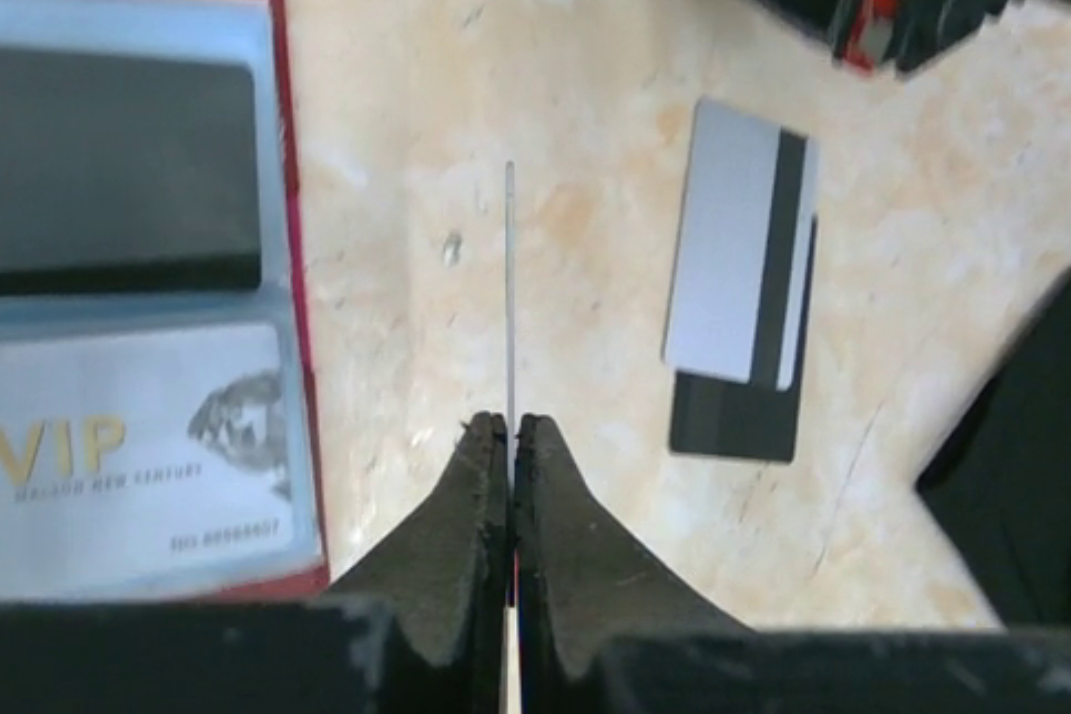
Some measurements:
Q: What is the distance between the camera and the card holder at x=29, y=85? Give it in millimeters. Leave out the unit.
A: 202
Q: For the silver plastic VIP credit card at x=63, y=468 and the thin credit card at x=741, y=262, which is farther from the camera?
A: thin credit card
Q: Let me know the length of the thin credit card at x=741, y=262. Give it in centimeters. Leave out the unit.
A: 8.7
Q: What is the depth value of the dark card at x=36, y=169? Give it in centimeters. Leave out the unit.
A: 20.3
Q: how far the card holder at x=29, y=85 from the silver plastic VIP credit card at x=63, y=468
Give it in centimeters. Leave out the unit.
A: 8.2
